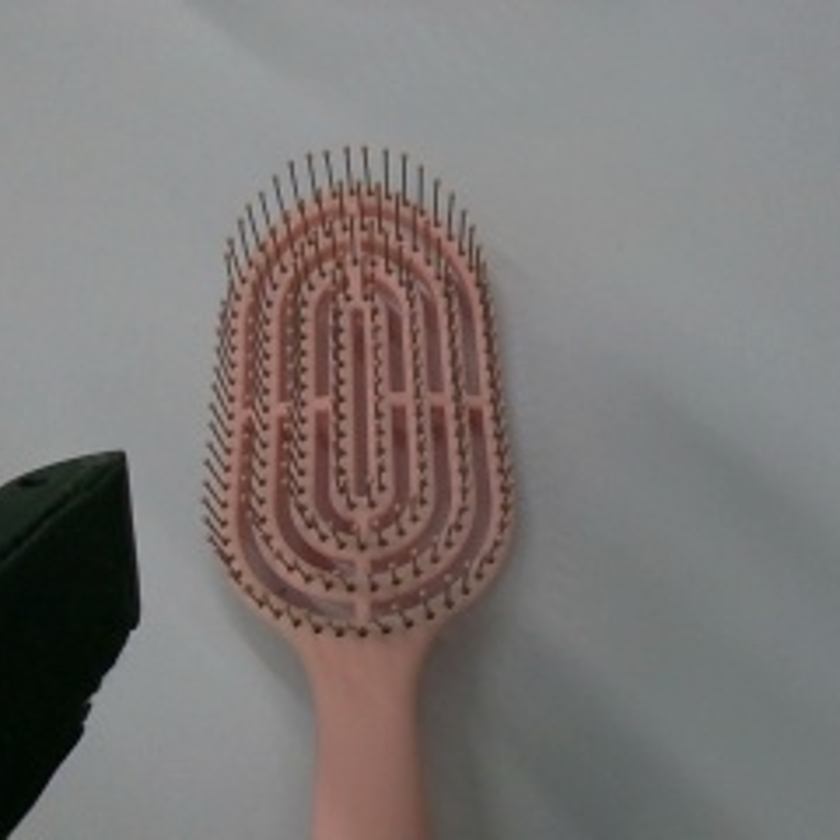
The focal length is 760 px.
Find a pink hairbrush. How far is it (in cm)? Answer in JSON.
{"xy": [362, 467], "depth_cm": 18.2}
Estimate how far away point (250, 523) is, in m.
0.178
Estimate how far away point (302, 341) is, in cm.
19.6
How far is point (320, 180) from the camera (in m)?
0.231
